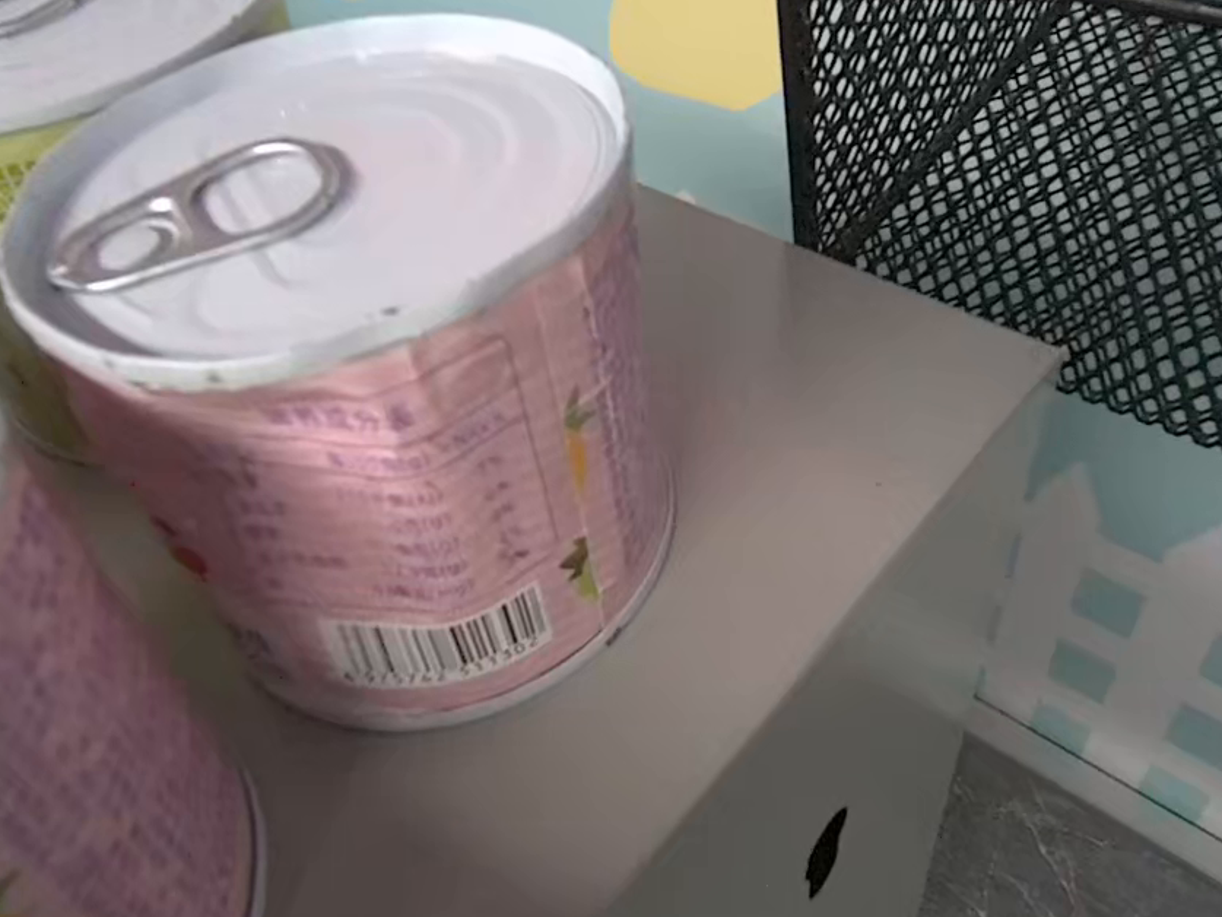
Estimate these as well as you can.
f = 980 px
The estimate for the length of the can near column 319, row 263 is 0.093 metres.
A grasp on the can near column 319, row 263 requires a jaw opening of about 0.063 metres.
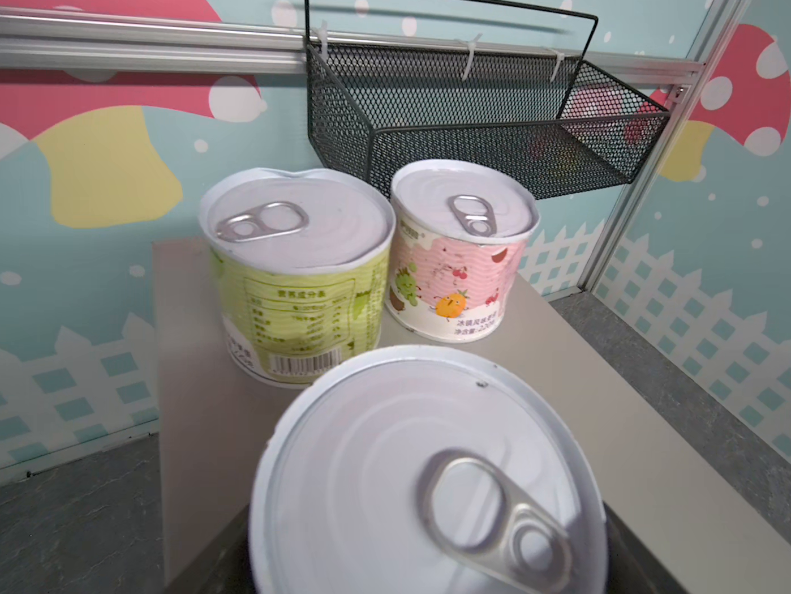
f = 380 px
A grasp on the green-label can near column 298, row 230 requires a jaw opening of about 0.064 metres.
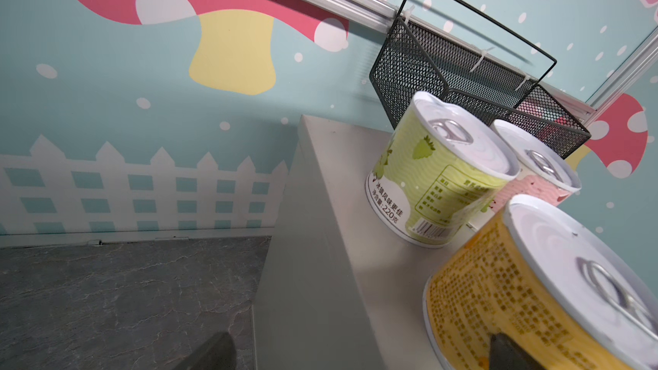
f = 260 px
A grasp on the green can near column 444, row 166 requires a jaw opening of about 0.064 metres.
